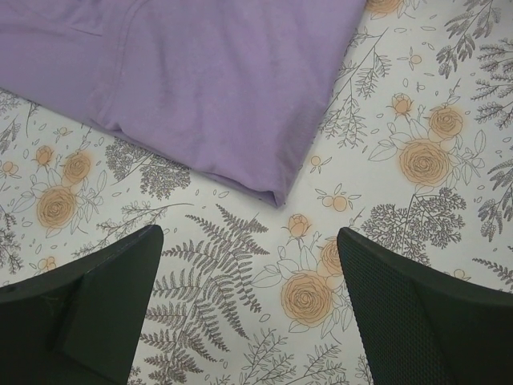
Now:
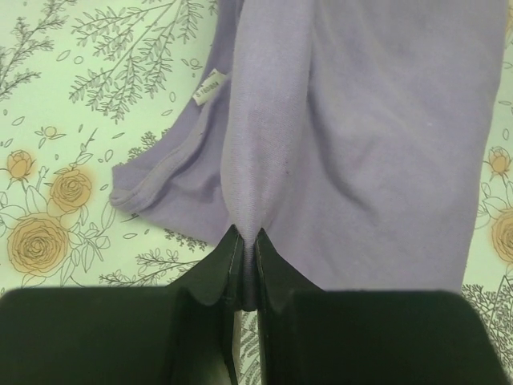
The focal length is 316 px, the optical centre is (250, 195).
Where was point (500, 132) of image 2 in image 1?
[401, 81]
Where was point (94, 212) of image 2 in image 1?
[92, 180]
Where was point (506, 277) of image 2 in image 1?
[416, 194]
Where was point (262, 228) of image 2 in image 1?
moved
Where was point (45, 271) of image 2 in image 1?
[60, 224]
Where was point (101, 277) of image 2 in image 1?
[97, 225]
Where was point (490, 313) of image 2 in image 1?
on the gripper
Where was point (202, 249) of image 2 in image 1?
[167, 197]
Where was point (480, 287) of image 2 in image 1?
[393, 205]
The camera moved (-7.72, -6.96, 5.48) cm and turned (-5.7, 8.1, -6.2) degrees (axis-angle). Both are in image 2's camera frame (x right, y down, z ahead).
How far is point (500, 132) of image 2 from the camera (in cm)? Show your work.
Same point in image 1: (401, 81)
Lens distortion: small
With the camera's turn undone = (401, 81) rotated by (5.7, -8.1, 6.2) degrees = (366, 67)
Disparity in x = 366 - 500 = -134 px
Pixels from centre = 366 - 250 = 116 px
Depth = (focal length * move right - pixels from centre * move ahead) / disparity = (316 * (-7.72) - 116 * 5.48) / (-134) = (-2439.52 - 635.68) / (-134) = -3075.2 / (-134) = 22.9 cm
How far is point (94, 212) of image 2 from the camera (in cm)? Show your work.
Same point in image 1: (92, 180)
Lens distortion: small
With the camera's turn undone = (92, 180) rotated by (5.7, -8.1, 6.2) degrees = (34, 124)
Disparity in y = 124 - 212 = -88 px
Pixels from centre = 124 - 195 = -71 px
Depth = (focal length * move down - pixels from centre * move ahead) / disparity = (316 * (-6.96) - (-71) * 5.48) / (-88) = (-2199.36 - (-389.08)) / (-88) = -1810.28 / (-88) = 20.6 cm
